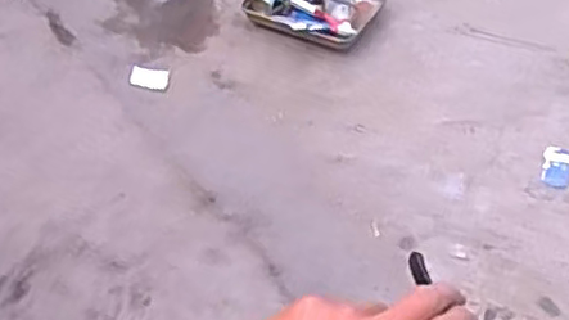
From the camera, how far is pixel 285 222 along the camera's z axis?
5.572 feet

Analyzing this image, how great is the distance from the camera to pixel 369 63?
2.029m

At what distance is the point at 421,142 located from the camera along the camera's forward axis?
1857mm

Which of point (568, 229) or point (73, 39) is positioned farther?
point (73, 39)

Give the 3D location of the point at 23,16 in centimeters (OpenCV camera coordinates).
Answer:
(-69.4, -38.2, 212.1)

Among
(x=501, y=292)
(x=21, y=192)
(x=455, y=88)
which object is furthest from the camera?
(x=455, y=88)

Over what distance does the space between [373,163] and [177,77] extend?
1.795ft

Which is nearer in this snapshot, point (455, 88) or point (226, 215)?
point (226, 215)

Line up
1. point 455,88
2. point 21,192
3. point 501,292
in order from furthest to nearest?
1. point 455,88
2. point 21,192
3. point 501,292

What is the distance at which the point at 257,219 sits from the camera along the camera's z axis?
170.8cm

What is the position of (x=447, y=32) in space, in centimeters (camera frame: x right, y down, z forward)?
(42.8, -33.3, 209.5)

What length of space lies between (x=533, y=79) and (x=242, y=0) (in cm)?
78.7

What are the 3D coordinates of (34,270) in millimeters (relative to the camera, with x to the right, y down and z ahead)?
(-511, 225, 1604)

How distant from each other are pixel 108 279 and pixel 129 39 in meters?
0.742

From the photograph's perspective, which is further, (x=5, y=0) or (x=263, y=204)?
(x=5, y=0)

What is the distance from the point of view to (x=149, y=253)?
5.498 ft

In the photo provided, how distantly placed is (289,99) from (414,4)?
477mm

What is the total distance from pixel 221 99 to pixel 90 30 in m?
0.436

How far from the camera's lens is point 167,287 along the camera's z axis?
163.1cm

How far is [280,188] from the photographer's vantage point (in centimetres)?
175.0

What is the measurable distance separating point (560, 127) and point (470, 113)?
20.8cm

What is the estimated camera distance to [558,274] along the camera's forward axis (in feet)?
5.320

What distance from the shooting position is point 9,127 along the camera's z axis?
187.2 centimetres
